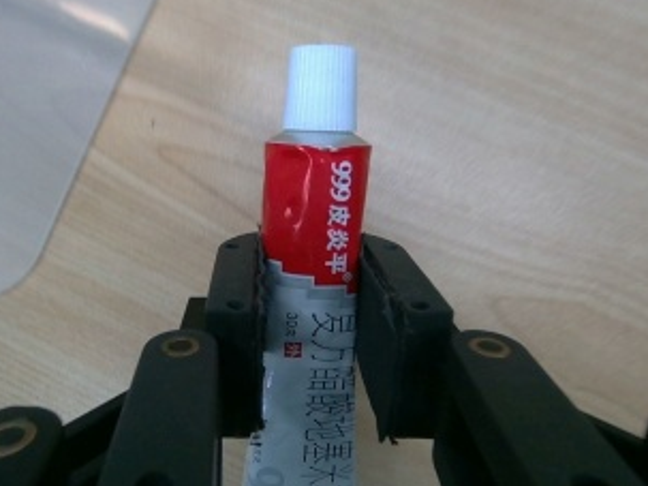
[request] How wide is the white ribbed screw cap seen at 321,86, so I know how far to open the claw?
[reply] 1.4 cm wide.
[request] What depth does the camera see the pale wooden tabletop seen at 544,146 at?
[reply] That's 13.3 cm.
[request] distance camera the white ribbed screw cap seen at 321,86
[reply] 9.2 cm from the camera.
